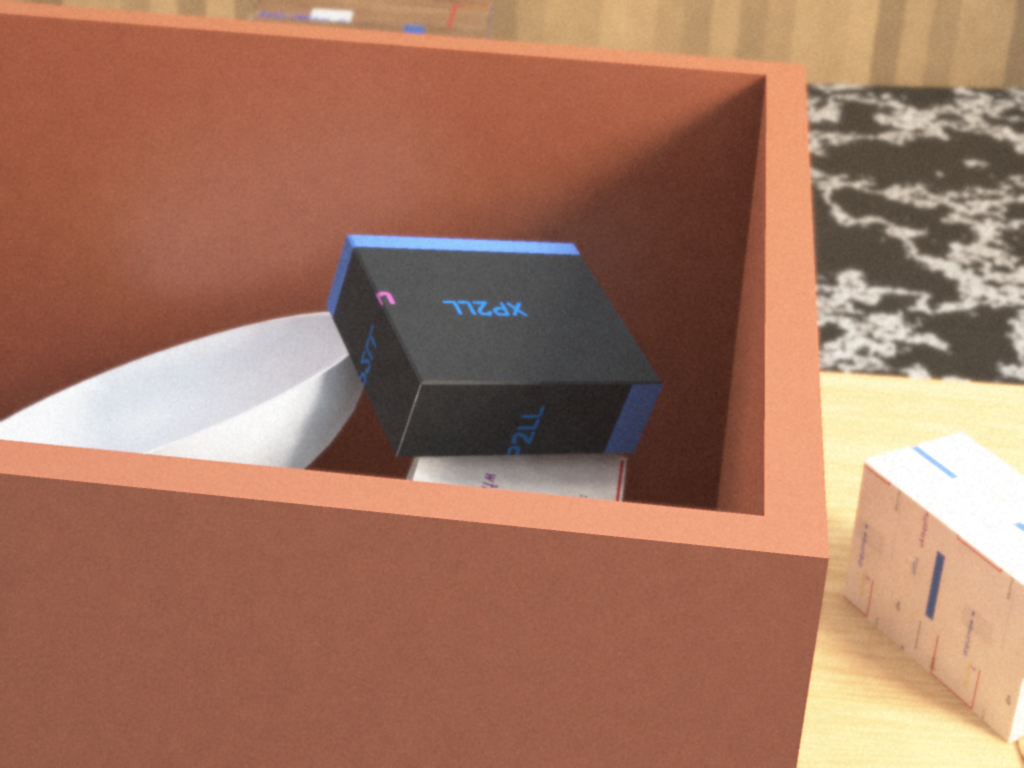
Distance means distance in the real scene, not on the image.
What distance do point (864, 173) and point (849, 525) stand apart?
2.149 meters

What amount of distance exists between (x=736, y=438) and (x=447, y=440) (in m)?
0.097

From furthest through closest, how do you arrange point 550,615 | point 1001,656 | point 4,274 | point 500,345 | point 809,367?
point 4,274
point 1001,656
point 500,345
point 809,367
point 550,615

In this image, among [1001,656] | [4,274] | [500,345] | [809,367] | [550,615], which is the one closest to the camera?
[550,615]

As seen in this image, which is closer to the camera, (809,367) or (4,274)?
(809,367)

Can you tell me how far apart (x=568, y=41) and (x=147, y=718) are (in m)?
2.804

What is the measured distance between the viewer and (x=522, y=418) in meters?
0.552

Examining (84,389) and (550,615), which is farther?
(84,389)

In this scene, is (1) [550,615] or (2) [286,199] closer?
(1) [550,615]

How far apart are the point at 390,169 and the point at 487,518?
29.8 cm

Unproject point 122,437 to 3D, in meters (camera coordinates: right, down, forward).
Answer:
(-0.141, 0.019, 0.665)

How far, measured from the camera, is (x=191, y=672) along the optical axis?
411 millimetres

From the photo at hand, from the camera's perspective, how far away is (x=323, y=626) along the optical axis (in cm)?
40.0

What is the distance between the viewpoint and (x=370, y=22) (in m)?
2.399

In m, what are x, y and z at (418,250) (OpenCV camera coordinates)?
(-0.030, -0.042, 0.582)

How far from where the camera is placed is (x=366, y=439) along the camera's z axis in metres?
0.716

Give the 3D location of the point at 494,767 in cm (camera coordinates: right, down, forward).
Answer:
(-0.4, 8.7, 41.3)

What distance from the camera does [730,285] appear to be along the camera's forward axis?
0.664 m

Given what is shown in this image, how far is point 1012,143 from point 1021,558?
246.9 cm

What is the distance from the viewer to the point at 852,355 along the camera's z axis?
2.335 meters

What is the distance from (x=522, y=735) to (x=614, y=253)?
287 mm

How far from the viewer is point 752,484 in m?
0.451

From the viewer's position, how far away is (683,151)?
2.104ft
